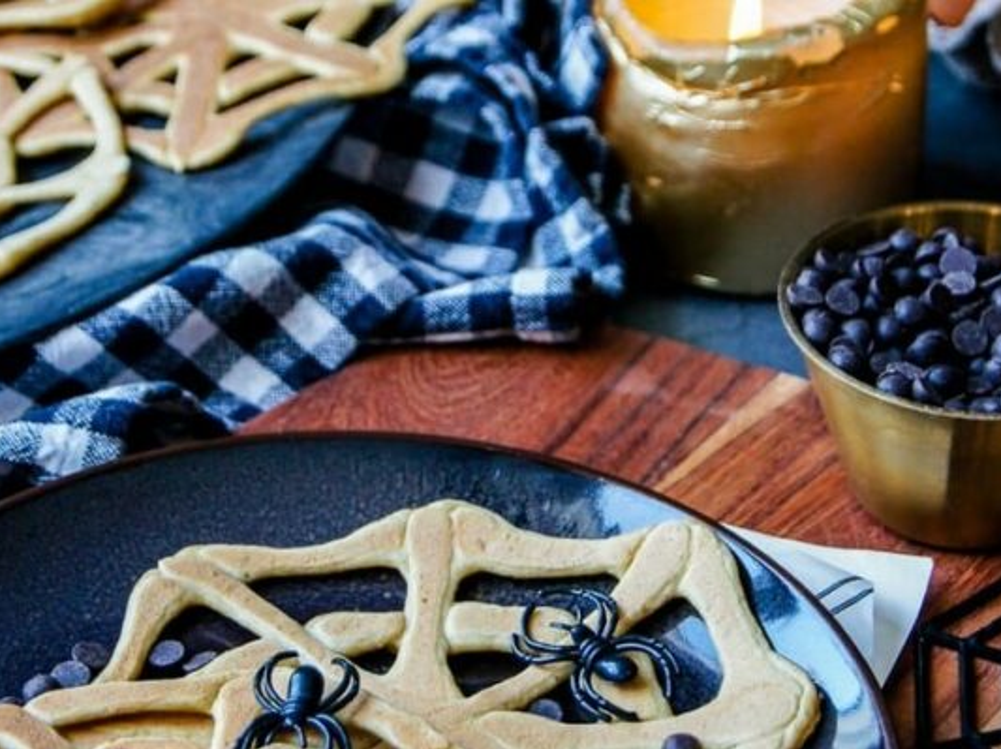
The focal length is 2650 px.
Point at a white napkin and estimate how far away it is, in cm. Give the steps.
Pixel: (857, 592)
Edge pixels: (729, 526), (913, 626)
Span in pixels = √((913 - 729)² + (626 - 526)²) = 209 px
Real span ≈ 5.2 cm
Distance = focal length × real span / span in pixels = 2650 × 5.2 / 209 = 65.9 cm
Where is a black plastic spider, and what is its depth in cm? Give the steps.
Pixel: (594, 650)
Edge pixels: (524, 611), (671, 695)
Span in pixels = √((671 - 524)² + (695 - 611)²) = 169 px
Real span ≈ 3.9 cm
Distance = focal length × real span / span in pixels = 2650 × 3.9 / 169 = 61.2 cm
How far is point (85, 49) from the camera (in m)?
0.865
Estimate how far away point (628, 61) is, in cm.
78.7
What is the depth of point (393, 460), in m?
0.675
